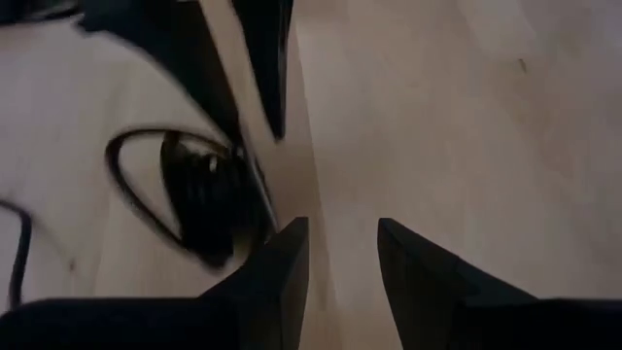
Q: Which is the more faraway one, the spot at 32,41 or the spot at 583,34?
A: The spot at 32,41.
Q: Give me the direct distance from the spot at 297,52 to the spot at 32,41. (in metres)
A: 0.231 m.
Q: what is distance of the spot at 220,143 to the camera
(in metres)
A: 0.207 m.
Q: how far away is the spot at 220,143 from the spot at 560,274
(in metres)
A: 0.206 m.
